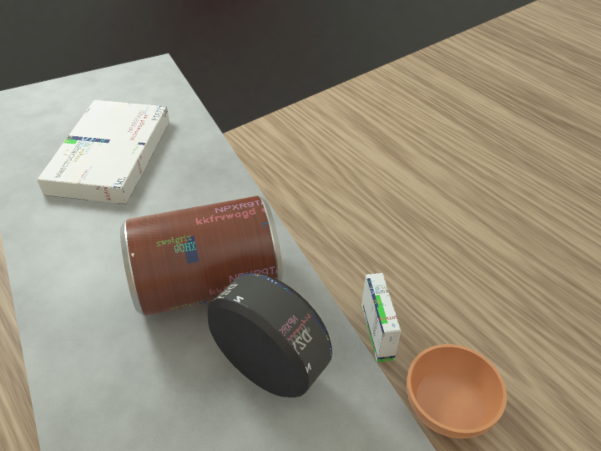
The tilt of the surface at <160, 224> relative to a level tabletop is 5 deg.
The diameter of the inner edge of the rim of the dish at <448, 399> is 6 cm.
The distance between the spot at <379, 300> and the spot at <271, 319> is 10 cm.
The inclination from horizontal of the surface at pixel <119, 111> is 0 deg.
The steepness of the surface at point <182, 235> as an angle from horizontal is 16 deg.
